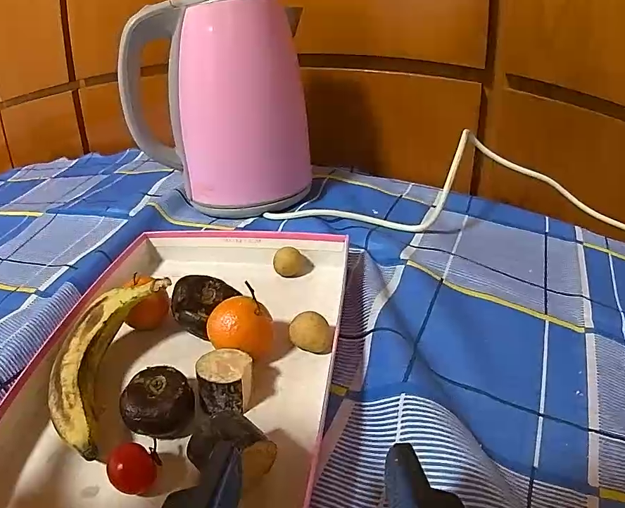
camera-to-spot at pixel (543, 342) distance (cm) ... 29.3
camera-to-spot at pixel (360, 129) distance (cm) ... 57.1
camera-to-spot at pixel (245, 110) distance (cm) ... 41.3
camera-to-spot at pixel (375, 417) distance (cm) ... 22.7
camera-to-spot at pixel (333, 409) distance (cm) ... 23.7
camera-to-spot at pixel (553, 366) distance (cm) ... 27.1
